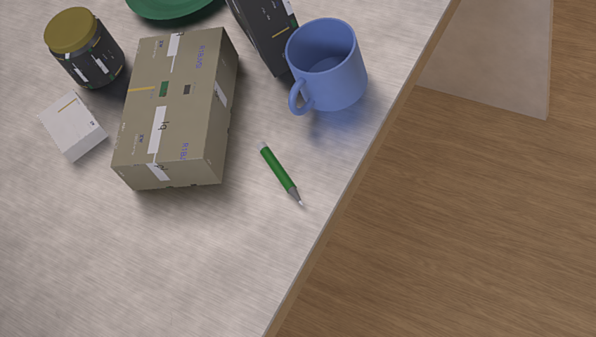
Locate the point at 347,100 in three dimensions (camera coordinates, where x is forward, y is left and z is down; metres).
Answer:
(0.918, -0.064, -0.089)

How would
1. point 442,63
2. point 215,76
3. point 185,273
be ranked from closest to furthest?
point 185,273 → point 215,76 → point 442,63

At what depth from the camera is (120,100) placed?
104.7 cm

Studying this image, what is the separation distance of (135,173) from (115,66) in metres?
0.223

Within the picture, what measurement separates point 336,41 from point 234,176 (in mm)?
225

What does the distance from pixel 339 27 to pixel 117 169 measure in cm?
33.7

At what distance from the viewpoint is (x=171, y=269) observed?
2.871 ft

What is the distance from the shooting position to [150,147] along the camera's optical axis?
2.949ft

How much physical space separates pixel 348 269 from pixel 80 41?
0.930 m

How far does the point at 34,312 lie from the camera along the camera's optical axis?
35.31 inches

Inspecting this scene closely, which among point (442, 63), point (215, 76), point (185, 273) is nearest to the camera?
point (185, 273)

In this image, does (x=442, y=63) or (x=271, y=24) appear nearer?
(x=271, y=24)

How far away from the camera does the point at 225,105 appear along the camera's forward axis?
0.957 meters

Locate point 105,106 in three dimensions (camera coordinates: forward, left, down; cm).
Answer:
(104.9, 28.5, -9.2)

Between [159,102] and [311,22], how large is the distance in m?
0.224

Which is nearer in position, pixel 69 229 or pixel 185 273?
pixel 185 273

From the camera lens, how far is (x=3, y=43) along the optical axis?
118.7 centimetres

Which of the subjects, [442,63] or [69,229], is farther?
[442,63]

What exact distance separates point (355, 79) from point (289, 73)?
4.75 inches

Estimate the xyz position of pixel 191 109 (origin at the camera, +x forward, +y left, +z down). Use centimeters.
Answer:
(91.3, 13.7, -7.6)

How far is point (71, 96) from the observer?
40.90 inches

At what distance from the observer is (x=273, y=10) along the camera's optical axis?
897 mm

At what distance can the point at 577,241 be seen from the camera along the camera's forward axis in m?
1.592
